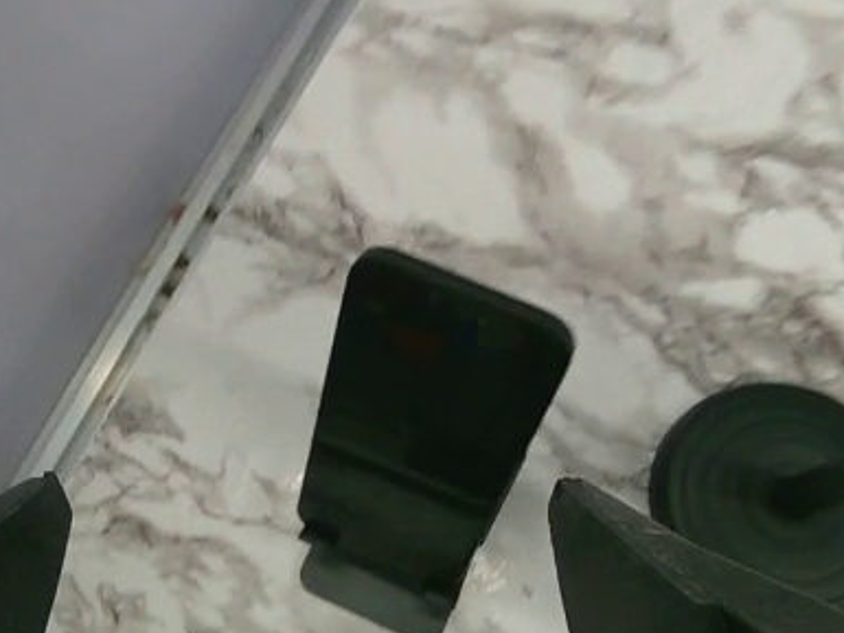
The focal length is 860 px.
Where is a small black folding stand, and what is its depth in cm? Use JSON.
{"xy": [448, 369], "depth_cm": 26.8}
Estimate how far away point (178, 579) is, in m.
0.404
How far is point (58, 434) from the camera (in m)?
0.442
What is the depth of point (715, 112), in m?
0.448
